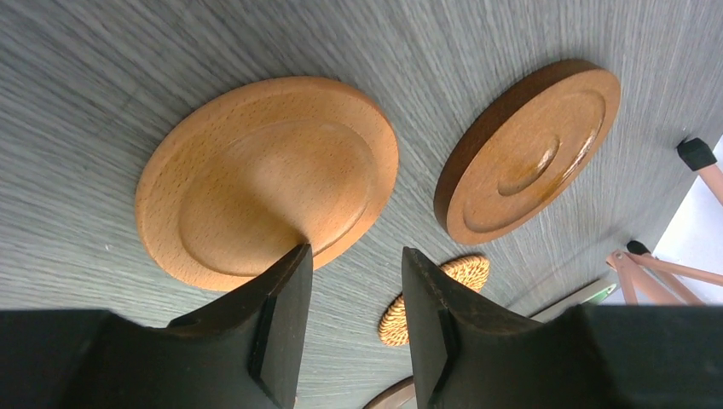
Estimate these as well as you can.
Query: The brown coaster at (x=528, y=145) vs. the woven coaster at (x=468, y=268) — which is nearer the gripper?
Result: the brown coaster
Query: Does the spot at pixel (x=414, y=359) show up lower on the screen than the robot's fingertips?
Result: yes
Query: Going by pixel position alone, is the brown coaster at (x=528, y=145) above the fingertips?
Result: yes
